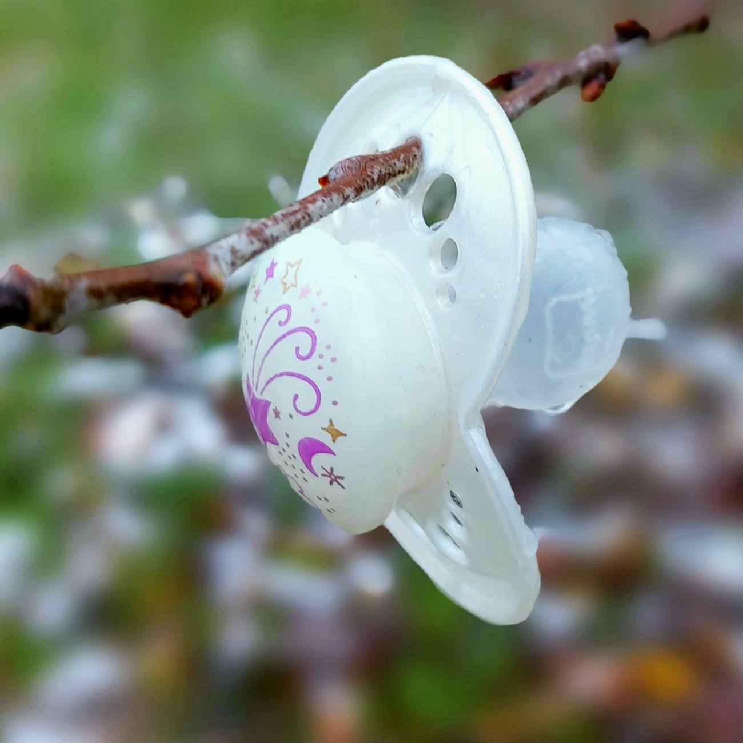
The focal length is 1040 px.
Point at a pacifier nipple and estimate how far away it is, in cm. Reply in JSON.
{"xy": [567, 319], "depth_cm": 9.8}
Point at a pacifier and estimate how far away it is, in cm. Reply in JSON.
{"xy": [427, 333], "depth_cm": 9.0}
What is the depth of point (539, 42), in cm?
12.6
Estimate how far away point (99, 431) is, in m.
0.131
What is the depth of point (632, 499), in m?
0.122
